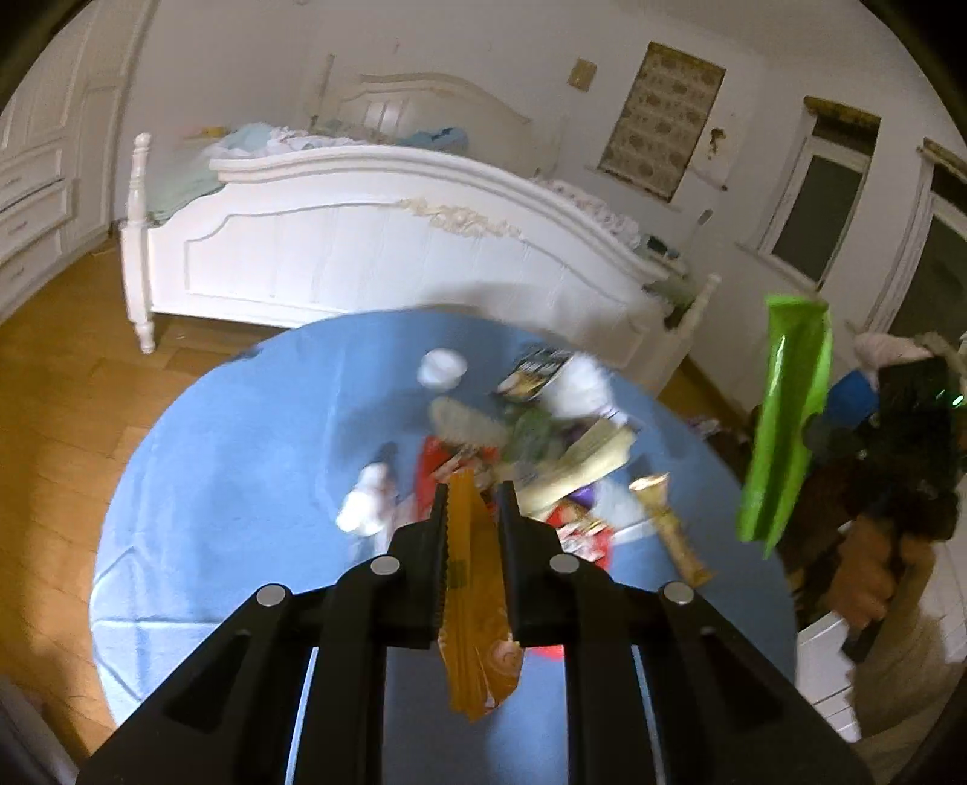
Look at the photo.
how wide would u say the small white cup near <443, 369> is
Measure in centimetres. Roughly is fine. 4 centimetres or so.
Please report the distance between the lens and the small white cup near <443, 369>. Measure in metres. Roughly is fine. Close to 0.31 metres.
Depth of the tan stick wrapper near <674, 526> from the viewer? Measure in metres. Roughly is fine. 0.27 metres, roughly.
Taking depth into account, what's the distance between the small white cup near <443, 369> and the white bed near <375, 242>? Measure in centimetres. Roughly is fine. Around 71 centimetres.
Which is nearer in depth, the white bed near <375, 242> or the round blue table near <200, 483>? That would be the round blue table.
